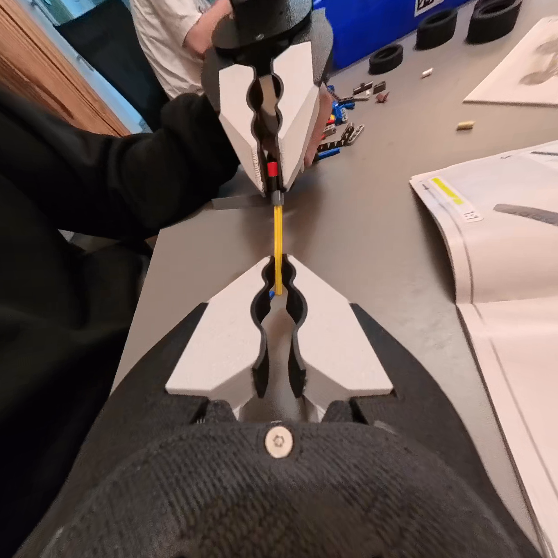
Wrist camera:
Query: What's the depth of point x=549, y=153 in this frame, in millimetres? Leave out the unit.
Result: 165
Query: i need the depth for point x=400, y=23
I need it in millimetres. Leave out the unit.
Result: 338
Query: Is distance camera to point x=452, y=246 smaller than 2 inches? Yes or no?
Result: no
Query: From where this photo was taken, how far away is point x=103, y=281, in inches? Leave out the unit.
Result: 12.5
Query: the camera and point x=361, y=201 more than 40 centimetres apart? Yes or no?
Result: no
